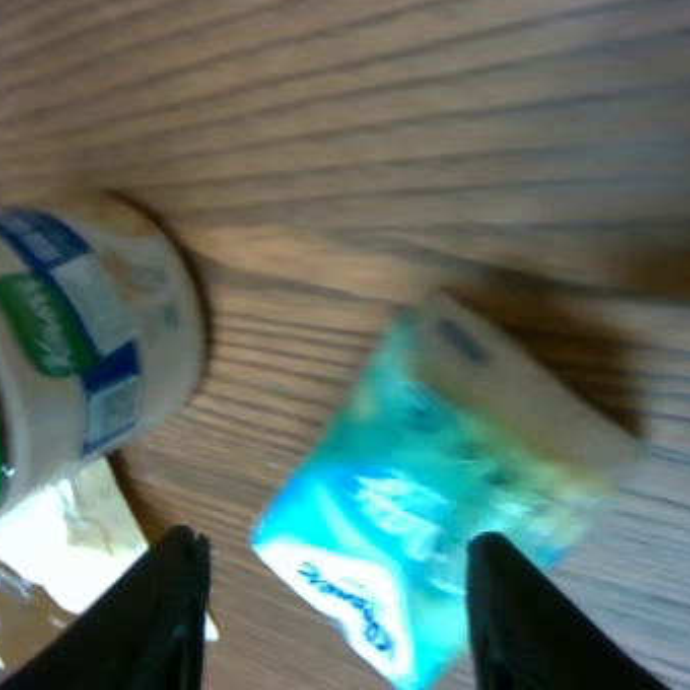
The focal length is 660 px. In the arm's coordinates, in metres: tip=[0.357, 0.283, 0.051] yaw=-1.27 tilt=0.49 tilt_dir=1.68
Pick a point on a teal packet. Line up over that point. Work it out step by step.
Teal packet: pixel (465, 453)
Going straight down, the gripper lands at: (419, 480)
Offset right in the picture ≈ 0.007 m
Offset up in the picture ≈ 0.006 m
Picture right, in the arm's axes = (cos(yaw), sin(yaw)) = (cos(-1.27), sin(-1.27)) = (0.296, -0.955)
Picture up, in the arm's axes = (-sin(yaw), cos(yaw)) = (0.955, 0.296)
Move = offset right × picture right + offset up × picture up = 0.007 × (0.296, -0.955) + 0.006 × (0.955, 0.296) = (0.008, -0.005) m
New position = tip + move = (0.357, 0.283) + (0.008, -0.005) = (0.365, 0.278) m
Length of the move = √(0.008² + (-0.005)²) = 0.009 m
Lined up to begin with (within 0.02 m)? 0.009 < 0.02, so yes
